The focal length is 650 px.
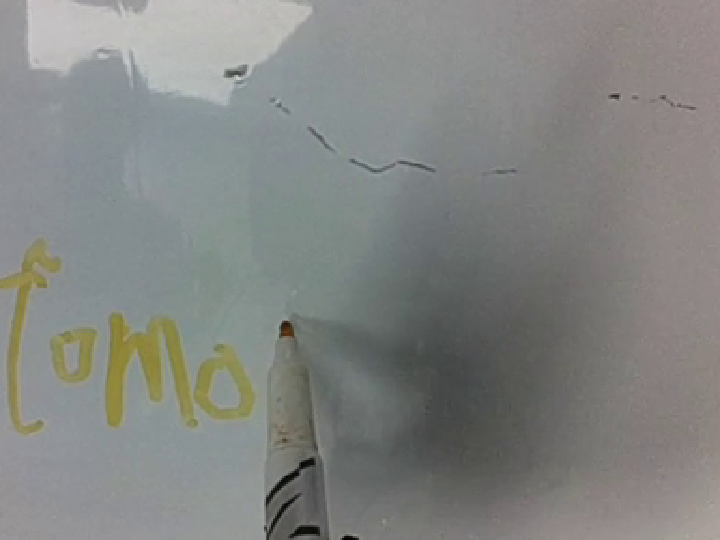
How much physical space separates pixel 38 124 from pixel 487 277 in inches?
3.92

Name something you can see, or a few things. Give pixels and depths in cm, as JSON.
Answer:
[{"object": "marker", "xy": [294, 486], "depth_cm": 9.7}]

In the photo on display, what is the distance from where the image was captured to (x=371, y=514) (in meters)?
0.163

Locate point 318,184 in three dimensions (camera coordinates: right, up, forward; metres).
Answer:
(-0.008, 0.017, 0.126)

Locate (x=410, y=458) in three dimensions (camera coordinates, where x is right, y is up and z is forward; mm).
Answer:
(13, -46, 154)

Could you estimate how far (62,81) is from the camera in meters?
0.116

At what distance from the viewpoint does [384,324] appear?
139 millimetres

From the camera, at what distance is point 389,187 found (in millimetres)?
126

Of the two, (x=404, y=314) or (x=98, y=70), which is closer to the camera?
(x=98, y=70)

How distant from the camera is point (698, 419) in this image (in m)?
0.151

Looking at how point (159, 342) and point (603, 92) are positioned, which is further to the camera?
point (159, 342)

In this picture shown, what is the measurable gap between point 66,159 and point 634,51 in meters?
0.117

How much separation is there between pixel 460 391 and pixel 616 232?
0.050 metres

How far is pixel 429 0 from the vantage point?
0.111 meters

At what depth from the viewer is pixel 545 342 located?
0.463 feet

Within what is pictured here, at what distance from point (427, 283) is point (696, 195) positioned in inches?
2.46

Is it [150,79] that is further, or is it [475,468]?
[475,468]

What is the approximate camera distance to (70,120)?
120 millimetres
